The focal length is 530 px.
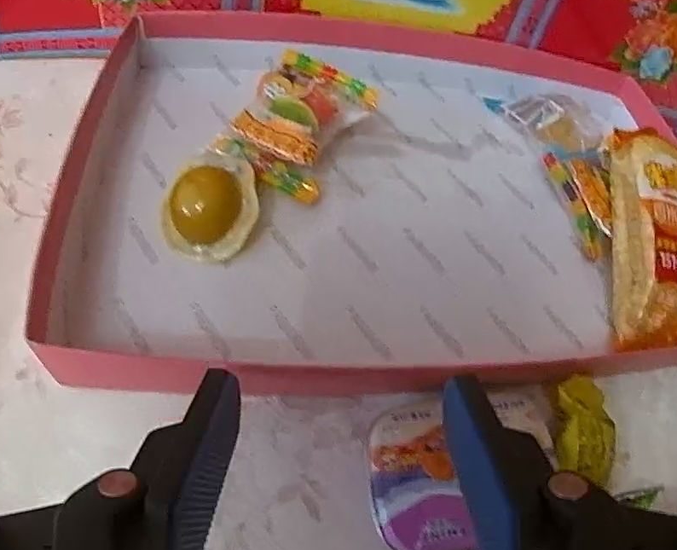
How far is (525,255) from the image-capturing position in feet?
0.661

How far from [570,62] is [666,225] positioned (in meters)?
0.119

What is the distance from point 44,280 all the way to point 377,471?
112 mm

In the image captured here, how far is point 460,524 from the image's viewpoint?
5.04 inches

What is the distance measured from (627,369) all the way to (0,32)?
341 mm

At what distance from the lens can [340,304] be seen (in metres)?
0.174

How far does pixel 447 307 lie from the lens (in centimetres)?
18.2

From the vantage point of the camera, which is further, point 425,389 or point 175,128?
point 175,128

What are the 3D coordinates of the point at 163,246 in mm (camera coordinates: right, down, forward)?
(-62, -10, 176)

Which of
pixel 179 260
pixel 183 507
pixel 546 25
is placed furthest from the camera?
pixel 546 25

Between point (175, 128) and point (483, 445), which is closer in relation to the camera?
point (483, 445)

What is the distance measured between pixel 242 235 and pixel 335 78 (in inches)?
3.05

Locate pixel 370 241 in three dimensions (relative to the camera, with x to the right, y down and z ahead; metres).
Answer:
(0.012, -0.012, 0.192)

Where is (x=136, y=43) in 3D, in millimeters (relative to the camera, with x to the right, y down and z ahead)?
(-98, -111, 220)

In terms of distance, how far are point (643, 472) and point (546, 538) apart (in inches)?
5.07

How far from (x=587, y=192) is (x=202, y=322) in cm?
16.8

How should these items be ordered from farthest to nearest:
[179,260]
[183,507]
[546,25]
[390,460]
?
[546,25] → [179,260] → [390,460] → [183,507]

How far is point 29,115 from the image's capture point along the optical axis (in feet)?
0.671

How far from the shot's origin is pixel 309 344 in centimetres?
16.5

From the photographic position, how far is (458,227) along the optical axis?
20.4 centimetres

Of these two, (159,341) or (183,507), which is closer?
(183,507)

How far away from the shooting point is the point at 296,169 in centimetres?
20.5

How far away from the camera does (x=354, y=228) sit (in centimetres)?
19.4
